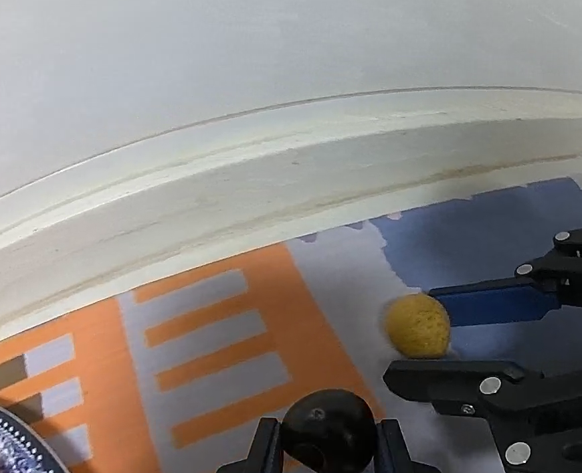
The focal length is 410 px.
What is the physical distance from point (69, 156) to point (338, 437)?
17.4 centimetres

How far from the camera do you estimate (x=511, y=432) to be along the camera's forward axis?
9.2cm

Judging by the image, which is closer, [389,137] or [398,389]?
[398,389]

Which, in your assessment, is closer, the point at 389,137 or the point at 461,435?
the point at 461,435

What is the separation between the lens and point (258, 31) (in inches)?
7.26

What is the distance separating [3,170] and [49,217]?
0.117 ft

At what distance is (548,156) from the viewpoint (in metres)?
0.305

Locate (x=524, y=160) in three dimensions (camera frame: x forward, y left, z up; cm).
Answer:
(29.5, -18.7, 7.1)

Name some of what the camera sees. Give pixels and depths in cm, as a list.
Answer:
- blue-and-white plate (25, 461): 11.6 cm
- dark plum (331, 433): 10.5 cm

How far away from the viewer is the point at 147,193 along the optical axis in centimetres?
19.7

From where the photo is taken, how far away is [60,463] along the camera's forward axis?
0.375 feet

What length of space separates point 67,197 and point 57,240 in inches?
0.87

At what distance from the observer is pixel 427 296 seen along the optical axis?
162 millimetres

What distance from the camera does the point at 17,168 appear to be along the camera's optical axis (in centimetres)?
16.9

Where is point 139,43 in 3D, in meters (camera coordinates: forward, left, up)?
(0.165, 0.069, 0.091)

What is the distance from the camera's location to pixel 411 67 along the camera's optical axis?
229 millimetres

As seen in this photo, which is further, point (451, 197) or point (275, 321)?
point (451, 197)

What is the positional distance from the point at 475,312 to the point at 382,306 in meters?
0.044
